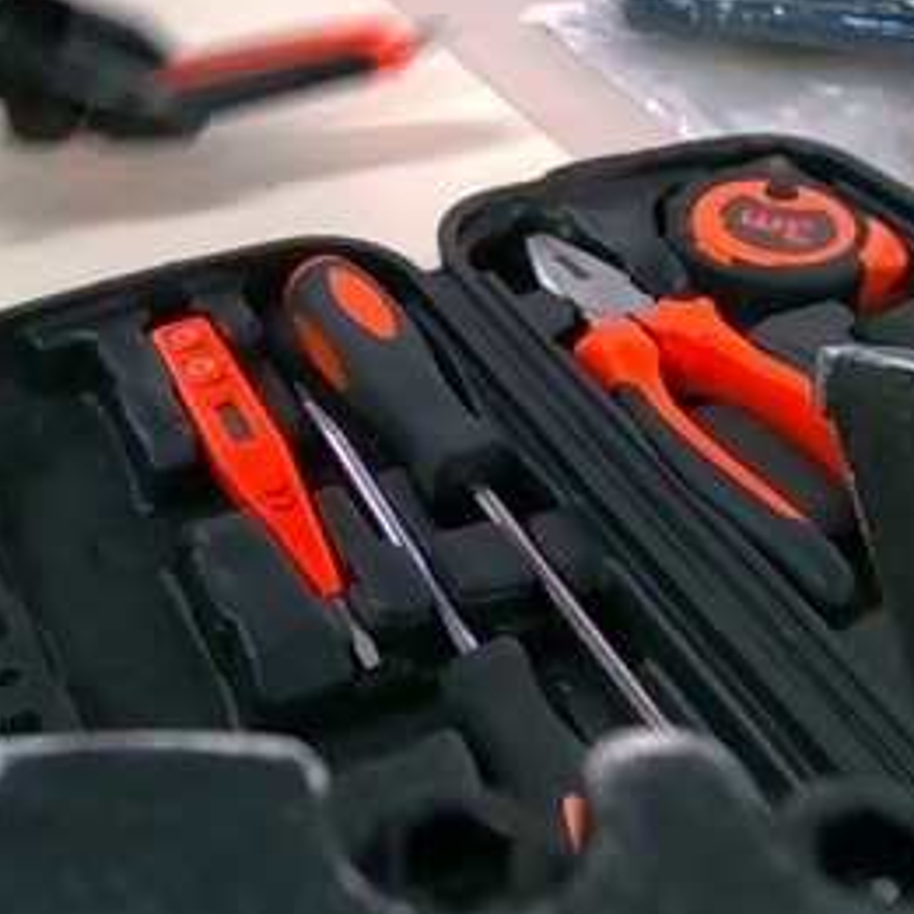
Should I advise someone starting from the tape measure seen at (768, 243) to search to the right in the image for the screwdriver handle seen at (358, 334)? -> no
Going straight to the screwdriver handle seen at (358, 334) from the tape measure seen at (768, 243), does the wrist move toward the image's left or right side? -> left
